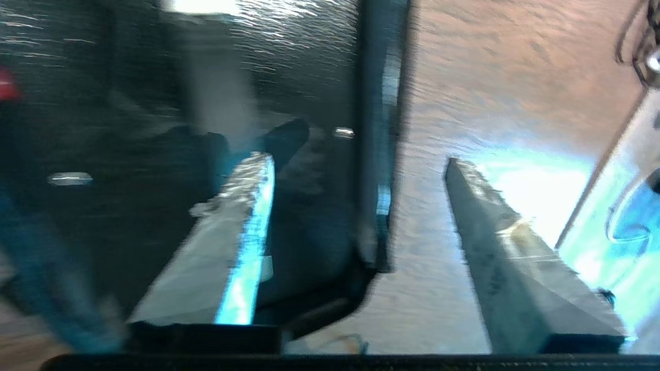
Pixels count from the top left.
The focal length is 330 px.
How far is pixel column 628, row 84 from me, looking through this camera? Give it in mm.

~542 mm.

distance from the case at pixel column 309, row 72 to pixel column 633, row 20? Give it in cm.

~51.4 cm.

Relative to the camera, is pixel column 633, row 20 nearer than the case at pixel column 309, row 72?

Nope.

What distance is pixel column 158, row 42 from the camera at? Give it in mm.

~241 mm.

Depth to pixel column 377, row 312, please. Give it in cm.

~51.2 cm.

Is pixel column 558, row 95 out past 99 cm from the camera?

Nope.

